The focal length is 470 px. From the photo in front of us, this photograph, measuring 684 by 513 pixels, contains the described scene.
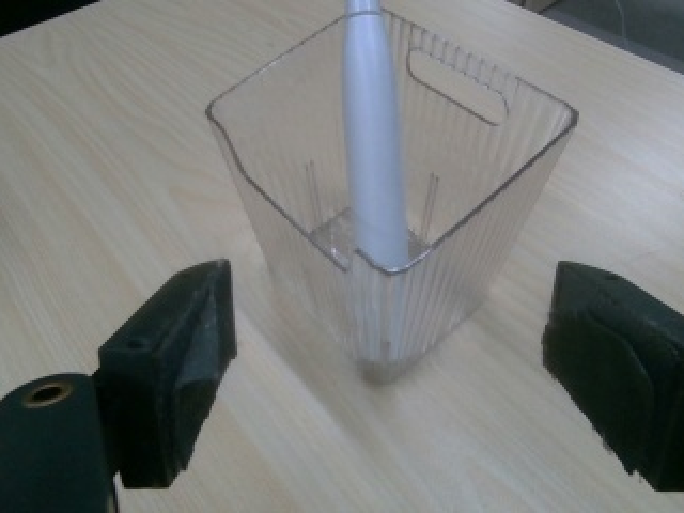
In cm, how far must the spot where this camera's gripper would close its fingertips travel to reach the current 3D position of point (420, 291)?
4.6

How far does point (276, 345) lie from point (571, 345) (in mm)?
171

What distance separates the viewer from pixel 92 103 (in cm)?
36.4

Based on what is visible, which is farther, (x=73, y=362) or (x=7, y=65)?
(x=7, y=65)

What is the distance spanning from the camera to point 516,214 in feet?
0.567

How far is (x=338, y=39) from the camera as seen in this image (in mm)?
206

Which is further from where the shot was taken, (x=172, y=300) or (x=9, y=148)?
(x=9, y=148)

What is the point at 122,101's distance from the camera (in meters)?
0.363

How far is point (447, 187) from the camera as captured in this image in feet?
0.752

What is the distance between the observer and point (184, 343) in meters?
0.073

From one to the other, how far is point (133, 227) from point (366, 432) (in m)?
0.187

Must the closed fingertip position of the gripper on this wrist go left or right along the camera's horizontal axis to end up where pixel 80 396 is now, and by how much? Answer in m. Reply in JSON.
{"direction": "left", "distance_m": 0.045}

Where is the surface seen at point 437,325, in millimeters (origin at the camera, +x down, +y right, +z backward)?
(31, 42, -205)

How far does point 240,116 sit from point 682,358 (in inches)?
6.94

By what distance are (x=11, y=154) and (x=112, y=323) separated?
17.7cm

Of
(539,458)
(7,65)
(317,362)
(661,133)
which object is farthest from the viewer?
(7,65)

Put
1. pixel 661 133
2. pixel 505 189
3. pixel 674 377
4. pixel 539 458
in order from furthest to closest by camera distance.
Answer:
pixel 661 133, pixel 539 458, pixel 505 189, pixel 674 377

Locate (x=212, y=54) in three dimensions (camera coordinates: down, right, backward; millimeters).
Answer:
(-173, -111, -398)

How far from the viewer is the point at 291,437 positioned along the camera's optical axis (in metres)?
0.211

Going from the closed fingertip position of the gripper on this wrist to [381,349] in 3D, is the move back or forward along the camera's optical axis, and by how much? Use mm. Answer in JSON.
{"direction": "forward", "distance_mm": 78}

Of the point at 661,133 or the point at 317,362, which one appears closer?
the point at 317,362

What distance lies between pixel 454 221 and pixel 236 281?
0.124m

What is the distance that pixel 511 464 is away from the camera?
200 mm

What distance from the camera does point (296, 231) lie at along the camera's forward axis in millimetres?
174

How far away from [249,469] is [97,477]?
0.558ft

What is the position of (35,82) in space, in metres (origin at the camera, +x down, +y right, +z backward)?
(-0.144, -0.253, -0.384)

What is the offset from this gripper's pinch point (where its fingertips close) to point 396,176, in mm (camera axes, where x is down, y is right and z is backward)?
(-40, 13, -81)
